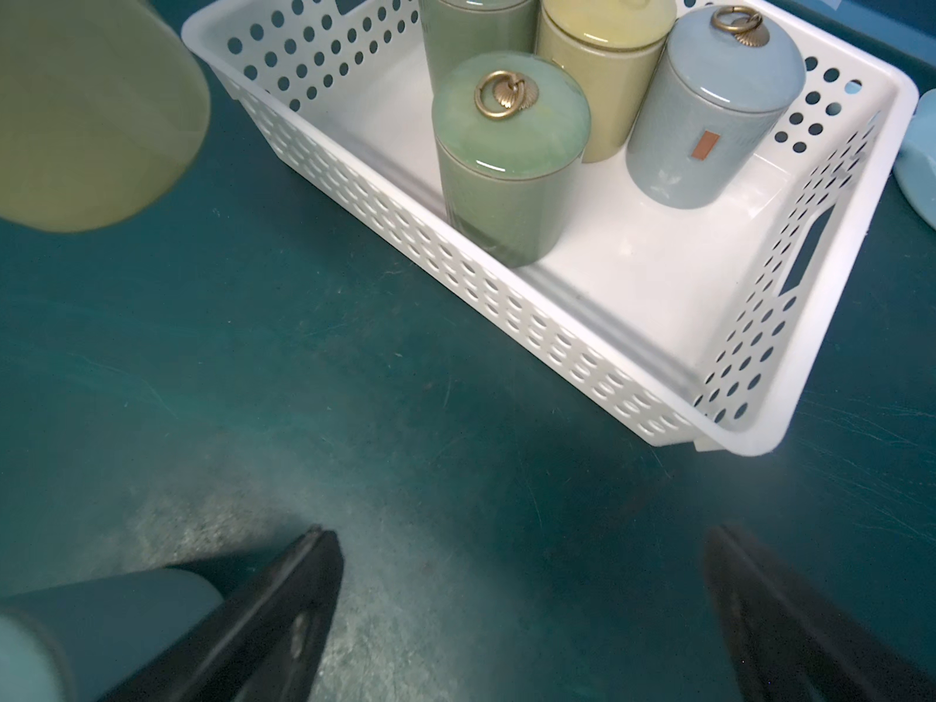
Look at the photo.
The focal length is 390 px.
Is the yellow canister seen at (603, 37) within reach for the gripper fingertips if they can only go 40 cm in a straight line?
yep
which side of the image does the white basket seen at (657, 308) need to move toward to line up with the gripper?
left
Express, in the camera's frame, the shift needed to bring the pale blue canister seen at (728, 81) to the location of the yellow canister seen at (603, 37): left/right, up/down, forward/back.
left by 6.8 cm; up by 2.7 cm; forward by 0.6 cm
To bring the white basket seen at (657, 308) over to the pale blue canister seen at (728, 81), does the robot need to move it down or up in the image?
up
